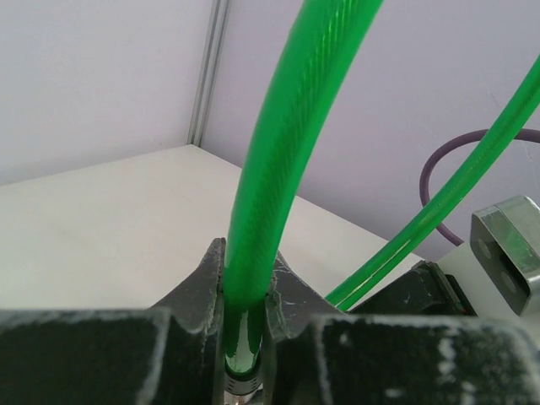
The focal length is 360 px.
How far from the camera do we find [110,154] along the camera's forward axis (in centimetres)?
72.0

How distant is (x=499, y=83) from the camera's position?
62.8 centimetres

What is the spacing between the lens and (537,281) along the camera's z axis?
5.83 inches

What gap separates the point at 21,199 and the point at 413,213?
2.309 ft

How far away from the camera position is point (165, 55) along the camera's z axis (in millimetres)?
737

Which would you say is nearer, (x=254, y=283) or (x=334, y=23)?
(x=334, y=23)

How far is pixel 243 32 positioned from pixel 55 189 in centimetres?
51.9

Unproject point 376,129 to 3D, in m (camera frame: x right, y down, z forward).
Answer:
(0.213, -0.147, 0.739)

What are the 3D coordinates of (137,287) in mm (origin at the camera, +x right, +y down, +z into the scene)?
(-163, 104, 438)

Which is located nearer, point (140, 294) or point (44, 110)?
point (140, 294)

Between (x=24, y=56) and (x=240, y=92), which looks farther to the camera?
(x=240, y=92)

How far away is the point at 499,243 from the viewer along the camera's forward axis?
163 millimetres

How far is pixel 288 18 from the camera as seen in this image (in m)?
0.76

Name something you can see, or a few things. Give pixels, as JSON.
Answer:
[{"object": "green cable", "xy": [288, 143]}]

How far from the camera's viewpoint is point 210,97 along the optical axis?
0.89 metres

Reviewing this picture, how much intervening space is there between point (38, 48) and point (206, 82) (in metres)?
0.40

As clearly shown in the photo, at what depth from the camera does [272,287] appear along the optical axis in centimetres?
9.4

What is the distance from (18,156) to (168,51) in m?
0.36
